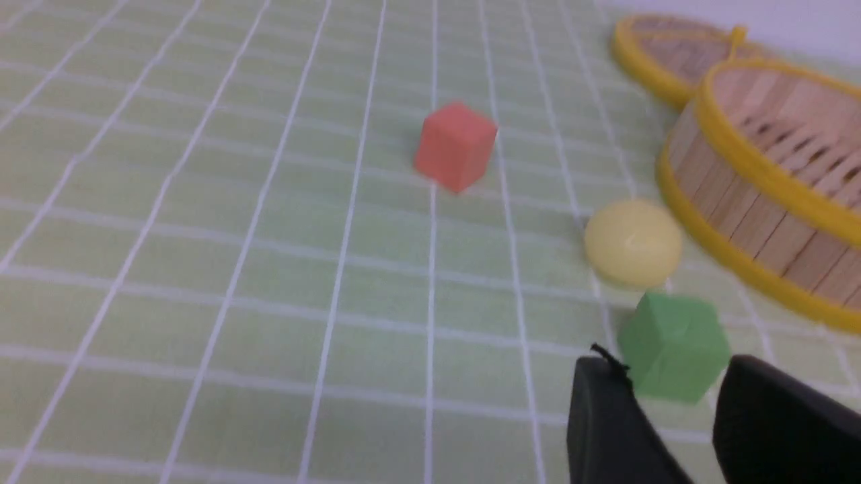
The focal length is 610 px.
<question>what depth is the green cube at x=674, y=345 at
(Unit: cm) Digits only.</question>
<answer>27.8</answer>
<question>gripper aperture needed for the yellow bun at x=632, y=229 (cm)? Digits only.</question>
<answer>5.4</answer>
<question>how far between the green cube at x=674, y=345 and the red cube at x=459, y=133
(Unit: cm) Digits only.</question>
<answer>17.1</answer>
